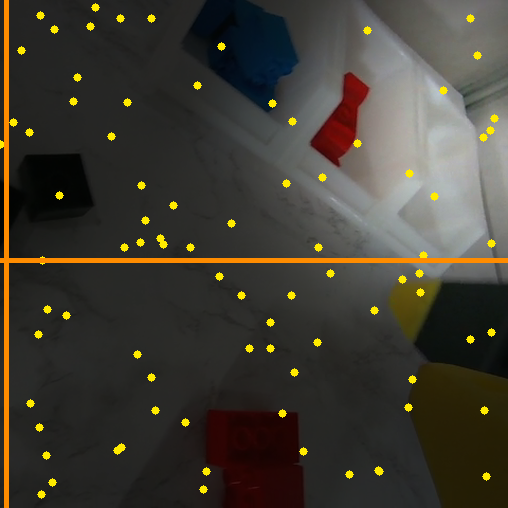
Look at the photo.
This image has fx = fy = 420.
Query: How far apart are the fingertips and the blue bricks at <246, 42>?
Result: roughly 286 millimetres
